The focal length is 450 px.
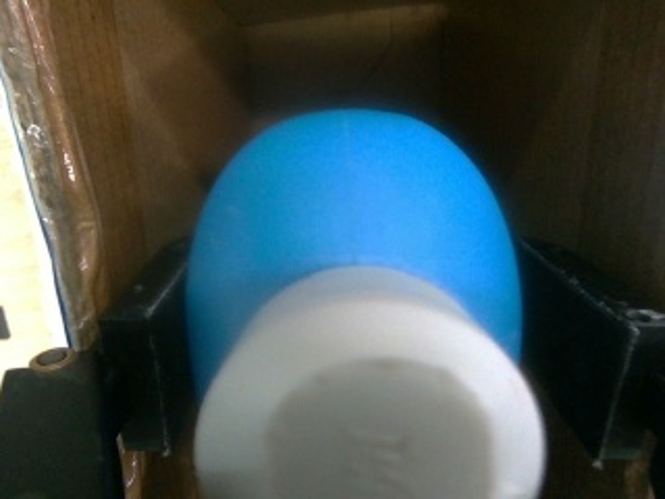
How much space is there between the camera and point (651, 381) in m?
0.07

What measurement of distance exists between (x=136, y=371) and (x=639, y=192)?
0.296ft

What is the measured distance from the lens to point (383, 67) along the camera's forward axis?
0.721ft

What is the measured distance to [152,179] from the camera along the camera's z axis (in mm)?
97

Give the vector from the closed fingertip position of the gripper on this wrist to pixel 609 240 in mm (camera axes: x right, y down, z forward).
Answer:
(43, -9, -33)

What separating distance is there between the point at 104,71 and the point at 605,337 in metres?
0.09

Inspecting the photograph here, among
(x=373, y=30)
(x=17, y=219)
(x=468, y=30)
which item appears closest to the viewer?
(x=468, y=30)

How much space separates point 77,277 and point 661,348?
8.3cm

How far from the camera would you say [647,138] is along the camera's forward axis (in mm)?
79

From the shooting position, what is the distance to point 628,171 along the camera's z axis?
0.08 m

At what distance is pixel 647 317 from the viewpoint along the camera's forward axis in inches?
2.62

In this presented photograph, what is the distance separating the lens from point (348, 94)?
0.22 meters

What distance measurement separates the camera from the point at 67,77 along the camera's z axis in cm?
6.7

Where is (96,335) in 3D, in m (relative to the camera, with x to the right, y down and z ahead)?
(-0.036, 0.013, 0.067)

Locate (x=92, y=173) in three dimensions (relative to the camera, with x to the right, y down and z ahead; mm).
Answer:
(-40, -13, 73)

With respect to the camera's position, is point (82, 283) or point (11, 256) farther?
point (11, 256)

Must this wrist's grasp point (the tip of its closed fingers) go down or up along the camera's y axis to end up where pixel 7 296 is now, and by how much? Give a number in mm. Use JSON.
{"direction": "down", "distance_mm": 21}

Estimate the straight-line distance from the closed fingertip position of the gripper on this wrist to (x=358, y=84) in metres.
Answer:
0.14

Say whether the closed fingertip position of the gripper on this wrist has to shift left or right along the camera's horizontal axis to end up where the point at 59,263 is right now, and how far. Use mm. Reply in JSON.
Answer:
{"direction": "left", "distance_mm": 48}

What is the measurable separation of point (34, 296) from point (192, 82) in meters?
0.21

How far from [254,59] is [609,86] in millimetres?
170

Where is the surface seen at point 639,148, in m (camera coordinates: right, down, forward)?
(0.054, -0.018, 0.082)

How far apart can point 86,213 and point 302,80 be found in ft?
0.56

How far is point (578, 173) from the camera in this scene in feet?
0.32

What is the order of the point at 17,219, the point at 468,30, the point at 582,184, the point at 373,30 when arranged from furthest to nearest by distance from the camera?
the point at 17,219 > the point at 373,30 > the point at 468,30 > the point at 582,184

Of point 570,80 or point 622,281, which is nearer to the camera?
point 622,281

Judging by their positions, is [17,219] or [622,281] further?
[17,219]
